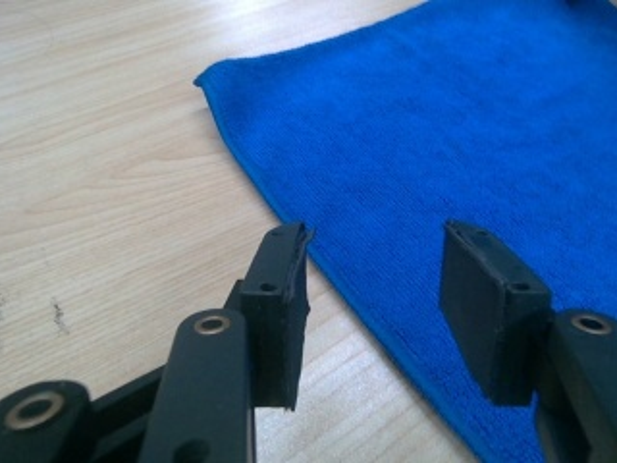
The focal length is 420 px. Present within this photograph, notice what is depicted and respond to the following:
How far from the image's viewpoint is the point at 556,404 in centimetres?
6.4

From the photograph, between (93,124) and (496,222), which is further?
(93,124)

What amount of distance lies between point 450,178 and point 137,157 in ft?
0.52

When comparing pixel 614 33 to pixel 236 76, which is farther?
pixel 614 33

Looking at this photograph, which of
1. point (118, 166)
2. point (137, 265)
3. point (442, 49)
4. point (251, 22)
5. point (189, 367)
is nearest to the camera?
point (189, 367)

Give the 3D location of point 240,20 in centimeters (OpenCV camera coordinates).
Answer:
(-4.9, -15.3, 30.4)

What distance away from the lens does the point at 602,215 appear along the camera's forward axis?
7.25 inches

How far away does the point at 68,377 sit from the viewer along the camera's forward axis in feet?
0.51

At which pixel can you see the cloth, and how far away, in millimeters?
[548, 124], 224 millimeters

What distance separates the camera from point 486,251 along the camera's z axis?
84 mm

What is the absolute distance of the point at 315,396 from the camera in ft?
0.48

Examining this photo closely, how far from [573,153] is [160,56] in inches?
10.02

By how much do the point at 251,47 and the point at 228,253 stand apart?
0.545ft

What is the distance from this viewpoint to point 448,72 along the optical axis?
0.26 meters

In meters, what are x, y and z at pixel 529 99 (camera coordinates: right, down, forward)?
(0.130, -0.078, 0.238)

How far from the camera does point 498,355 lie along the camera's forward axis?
73mm

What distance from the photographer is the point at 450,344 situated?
15.3 cm

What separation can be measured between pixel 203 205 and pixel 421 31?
0.648 feet
